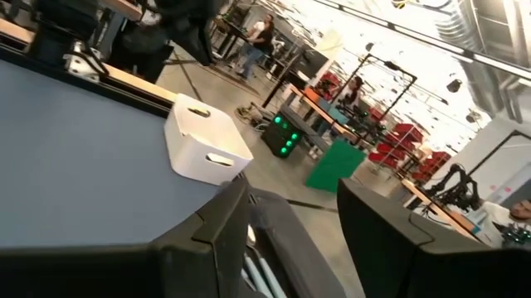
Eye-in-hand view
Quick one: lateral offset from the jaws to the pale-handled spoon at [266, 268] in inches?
It's 0.3 in to the left.
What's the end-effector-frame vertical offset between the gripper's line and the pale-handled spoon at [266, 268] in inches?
A correction of 10.2 in down.
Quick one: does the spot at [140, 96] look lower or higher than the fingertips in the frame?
The spot at [140, 96] is higher in the frame.
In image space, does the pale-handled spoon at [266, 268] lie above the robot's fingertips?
No.
